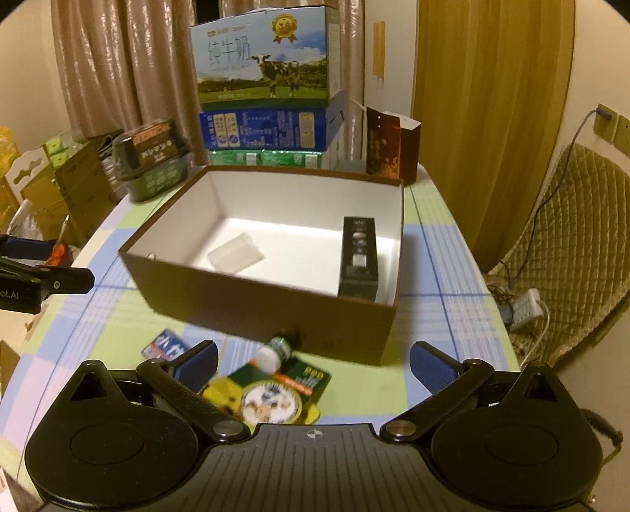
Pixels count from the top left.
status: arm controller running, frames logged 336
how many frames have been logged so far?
336 frames
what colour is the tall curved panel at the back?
it's a yellowish-brown wood colour.
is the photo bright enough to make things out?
yes, the scene is well lit and most things on the table are easy to see.
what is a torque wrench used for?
it's used to tighten a bolt or nut to a set amount of torque.
What's the range from the camera to the green-and-yellow packet located at (271,396)? No need to be exact.
28cm
Compute the depth of the spot located at (276,352) in camera coordinates. No need to be exact.
31cm
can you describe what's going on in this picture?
a black gripper is reaching towards a table covered with a pastel checked cloth. there's a big open box with a white inside on the table, a few small packets in front of it and more boxes stacked behind. a curtain and a wooden panel are in the background.
